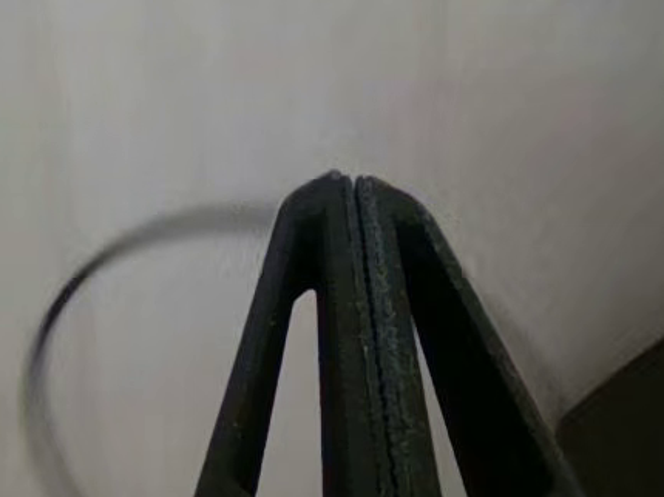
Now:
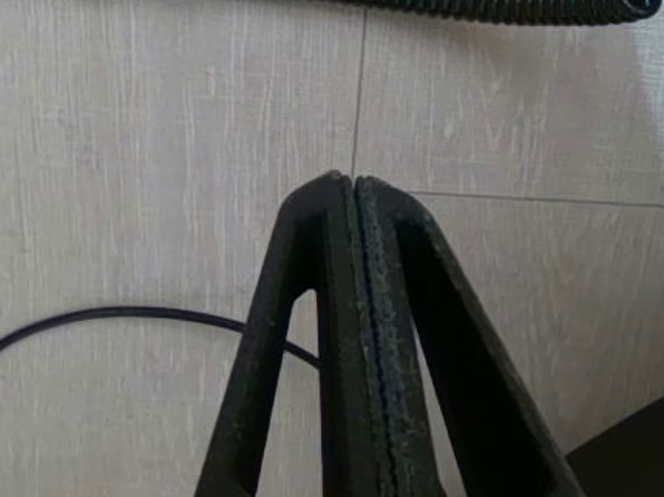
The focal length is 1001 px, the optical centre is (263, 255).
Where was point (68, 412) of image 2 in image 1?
[170, 322]
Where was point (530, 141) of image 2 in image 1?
[621, 8]
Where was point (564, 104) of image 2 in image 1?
out of view
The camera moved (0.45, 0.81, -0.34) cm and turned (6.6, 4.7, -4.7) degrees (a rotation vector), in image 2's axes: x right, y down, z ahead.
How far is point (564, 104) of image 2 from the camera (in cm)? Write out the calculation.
Match in image 1: out of view, so can't triangulate
Depth ≈ 52.9 cm
